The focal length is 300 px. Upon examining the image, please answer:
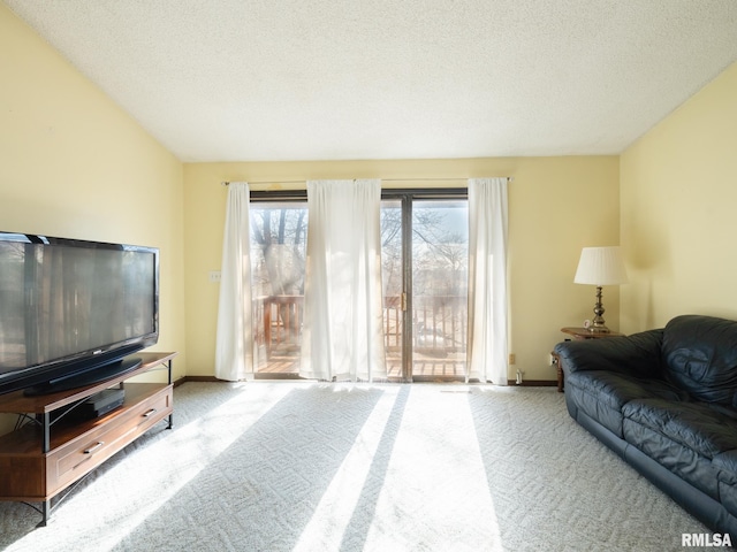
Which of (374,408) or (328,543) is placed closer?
(328,543)

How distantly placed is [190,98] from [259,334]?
2369mm

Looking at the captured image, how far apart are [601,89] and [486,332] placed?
2272 mm

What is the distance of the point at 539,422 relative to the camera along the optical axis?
8.11ft

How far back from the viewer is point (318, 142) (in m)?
3.01

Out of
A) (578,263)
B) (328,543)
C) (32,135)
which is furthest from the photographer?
(578,263)

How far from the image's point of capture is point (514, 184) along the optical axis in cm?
329

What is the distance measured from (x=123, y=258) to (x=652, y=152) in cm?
449

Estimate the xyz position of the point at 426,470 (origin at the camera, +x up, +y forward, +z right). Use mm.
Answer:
(-1206, 1879, 359)

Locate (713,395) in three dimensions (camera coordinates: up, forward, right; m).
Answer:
(-0.73, 1.87, 2.12)

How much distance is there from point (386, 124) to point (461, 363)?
2592 millimetres

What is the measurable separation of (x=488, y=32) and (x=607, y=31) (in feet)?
2.20

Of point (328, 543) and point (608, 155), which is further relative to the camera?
point (608, 155)

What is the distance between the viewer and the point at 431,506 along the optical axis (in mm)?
1598

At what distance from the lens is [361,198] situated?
3.31 meters

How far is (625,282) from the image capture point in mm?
2691

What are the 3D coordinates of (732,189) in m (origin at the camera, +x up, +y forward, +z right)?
(0.60, 2.10, 2.52)

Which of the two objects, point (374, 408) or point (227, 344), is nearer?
point (374, 408)

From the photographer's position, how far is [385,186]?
3389 mm

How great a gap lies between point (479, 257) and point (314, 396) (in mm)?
2226

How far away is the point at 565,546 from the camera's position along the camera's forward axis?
136cm

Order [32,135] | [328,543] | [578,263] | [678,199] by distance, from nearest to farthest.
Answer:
1. [328,543]
2. [32,135]
3. [678,199]
4. [578,263]

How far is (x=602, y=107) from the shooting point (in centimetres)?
243
